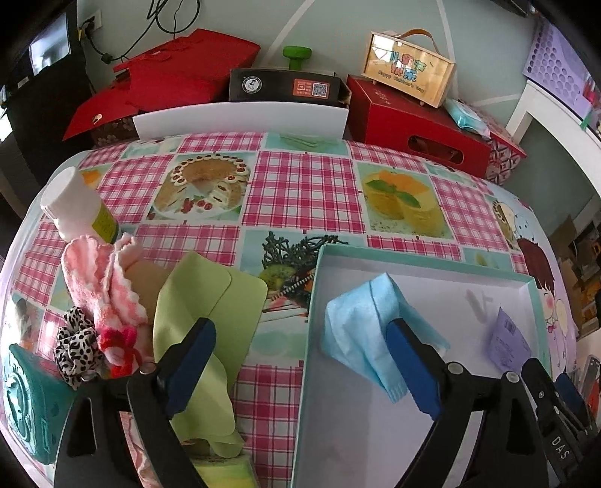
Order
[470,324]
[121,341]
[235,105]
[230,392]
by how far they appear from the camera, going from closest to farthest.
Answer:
[121,341], [230,392], [470,324], [235,105]

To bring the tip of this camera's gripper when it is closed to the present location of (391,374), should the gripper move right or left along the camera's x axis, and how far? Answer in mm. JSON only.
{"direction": "right", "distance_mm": 53}

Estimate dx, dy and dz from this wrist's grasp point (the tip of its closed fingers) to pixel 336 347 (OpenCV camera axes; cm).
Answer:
(2.3, 2.0, 0.2)

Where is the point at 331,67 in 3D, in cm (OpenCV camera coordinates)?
(8.5, -51.3, 45.9)

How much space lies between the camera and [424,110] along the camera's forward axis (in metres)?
0.369

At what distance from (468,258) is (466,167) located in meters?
0.319

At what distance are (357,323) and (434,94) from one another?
522 millimetres

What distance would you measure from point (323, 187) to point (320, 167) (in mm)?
37

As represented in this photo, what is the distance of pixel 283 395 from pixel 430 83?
23.27 inches

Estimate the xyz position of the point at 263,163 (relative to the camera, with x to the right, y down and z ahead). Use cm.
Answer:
(-4.4, -11.7, 26.5)

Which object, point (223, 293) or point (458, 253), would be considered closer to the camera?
point (223, 293)

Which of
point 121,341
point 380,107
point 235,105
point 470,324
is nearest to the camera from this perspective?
point 121,341

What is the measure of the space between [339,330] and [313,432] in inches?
3.23

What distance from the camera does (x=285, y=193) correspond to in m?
0.243

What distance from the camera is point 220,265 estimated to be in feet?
0.634

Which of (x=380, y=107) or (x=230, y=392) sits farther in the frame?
(x=380, y=107)

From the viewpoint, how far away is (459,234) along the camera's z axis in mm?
239

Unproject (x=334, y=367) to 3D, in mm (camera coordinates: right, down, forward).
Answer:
(26, 80, 155)

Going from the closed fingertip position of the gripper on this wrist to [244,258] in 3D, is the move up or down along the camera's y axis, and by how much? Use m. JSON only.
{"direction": "up", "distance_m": 0.035}

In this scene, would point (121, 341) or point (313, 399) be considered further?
point (313, 399)

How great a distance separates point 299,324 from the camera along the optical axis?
174mm

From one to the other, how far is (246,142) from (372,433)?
0.355 m

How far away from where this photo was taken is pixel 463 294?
194 millimetres

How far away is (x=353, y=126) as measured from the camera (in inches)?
16.48

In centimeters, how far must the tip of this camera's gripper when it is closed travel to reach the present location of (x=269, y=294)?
5.9

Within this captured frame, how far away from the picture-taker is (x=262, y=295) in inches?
7.18

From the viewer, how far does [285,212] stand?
0.751ft
